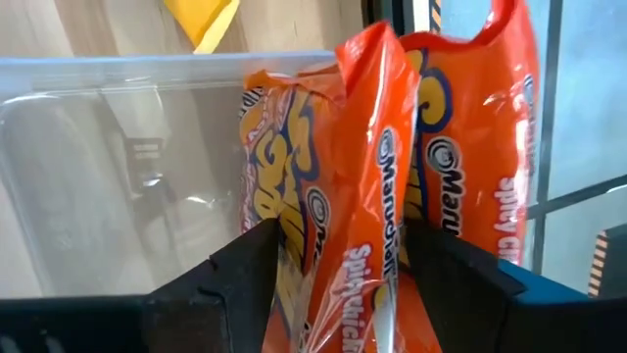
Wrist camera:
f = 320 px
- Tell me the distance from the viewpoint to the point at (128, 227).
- Somewhere near 16.2 cm.
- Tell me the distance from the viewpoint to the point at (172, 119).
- Somewhere near 15.7 cm.
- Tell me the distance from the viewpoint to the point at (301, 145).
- Somewhere near 8.4 cm.
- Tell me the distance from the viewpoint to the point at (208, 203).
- Somewhere near 17.3 cm.
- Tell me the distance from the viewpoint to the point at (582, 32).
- Somewhere near 143.1 cm.
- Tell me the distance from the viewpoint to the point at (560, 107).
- Somewhere near 150.3 cm.
